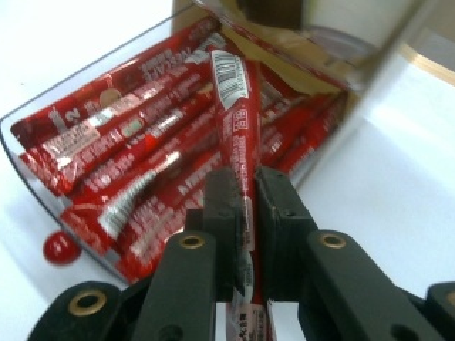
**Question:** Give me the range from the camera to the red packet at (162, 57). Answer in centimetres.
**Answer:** approximately 18.5 cm

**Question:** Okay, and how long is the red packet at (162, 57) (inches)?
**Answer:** approximately 5.4 in

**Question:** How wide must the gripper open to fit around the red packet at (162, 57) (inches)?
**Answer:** approximately 0.6 in

